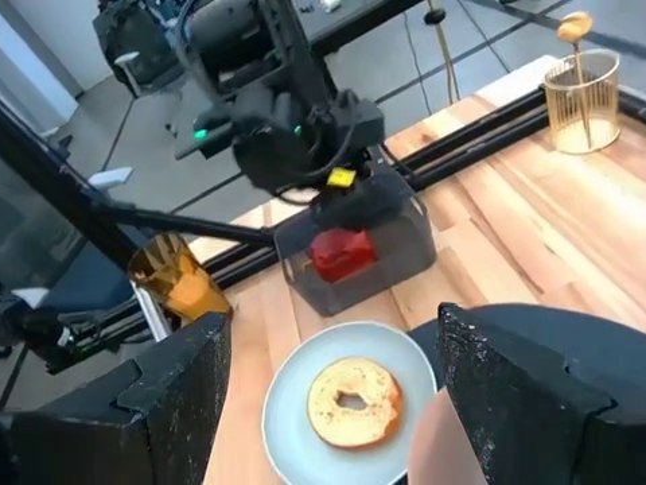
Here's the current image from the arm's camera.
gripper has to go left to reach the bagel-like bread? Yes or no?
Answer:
no
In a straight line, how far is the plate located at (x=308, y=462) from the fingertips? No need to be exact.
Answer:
392 millimeters
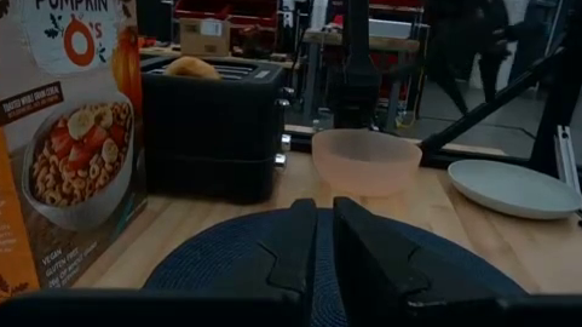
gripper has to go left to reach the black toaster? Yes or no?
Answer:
yes
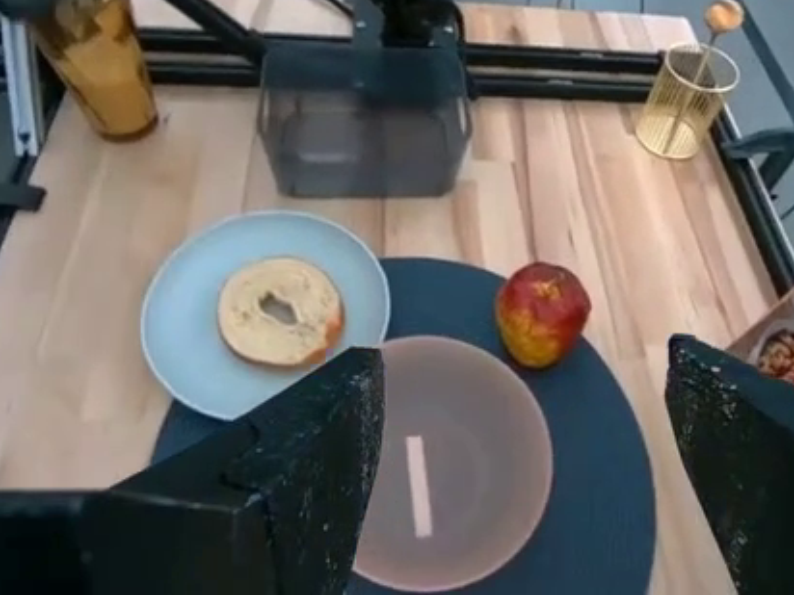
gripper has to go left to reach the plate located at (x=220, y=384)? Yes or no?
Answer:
yes
